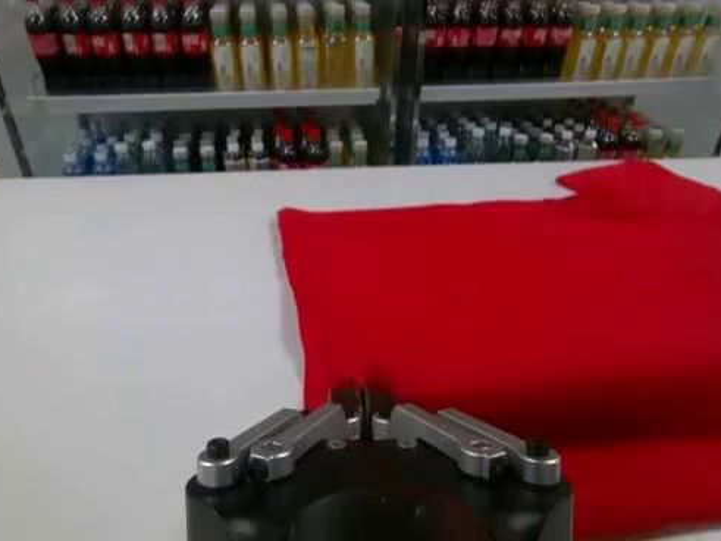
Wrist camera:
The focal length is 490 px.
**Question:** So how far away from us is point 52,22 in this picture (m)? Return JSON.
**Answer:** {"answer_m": 1.108}

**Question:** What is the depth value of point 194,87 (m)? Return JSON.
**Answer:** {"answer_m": 1.229}

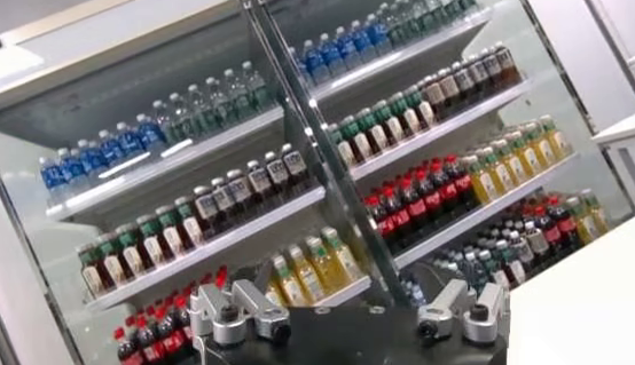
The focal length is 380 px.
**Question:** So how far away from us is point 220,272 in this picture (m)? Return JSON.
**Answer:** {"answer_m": 1.420}

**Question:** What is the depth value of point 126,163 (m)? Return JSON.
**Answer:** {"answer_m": 1.339}

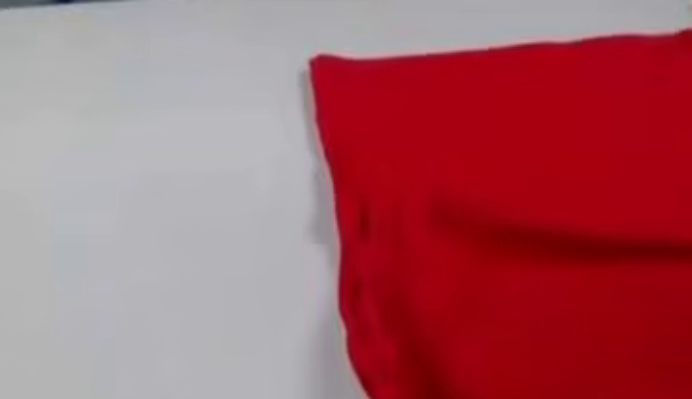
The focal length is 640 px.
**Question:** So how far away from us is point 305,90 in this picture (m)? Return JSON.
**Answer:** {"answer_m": 0.478}

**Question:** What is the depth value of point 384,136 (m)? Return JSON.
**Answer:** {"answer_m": 0.414}

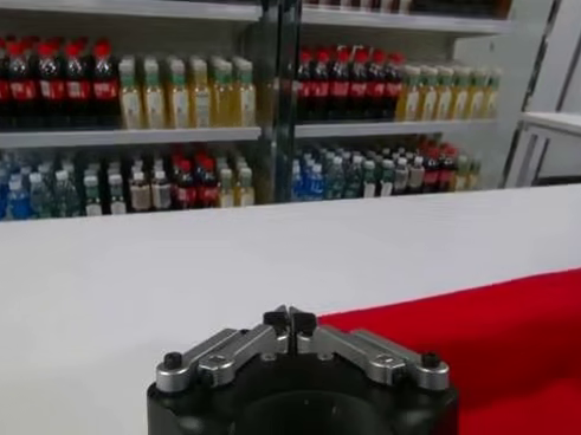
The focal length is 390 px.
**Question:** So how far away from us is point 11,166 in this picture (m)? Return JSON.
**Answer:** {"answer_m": 1.216}

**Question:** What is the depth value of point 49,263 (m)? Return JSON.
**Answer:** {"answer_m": 0.386}

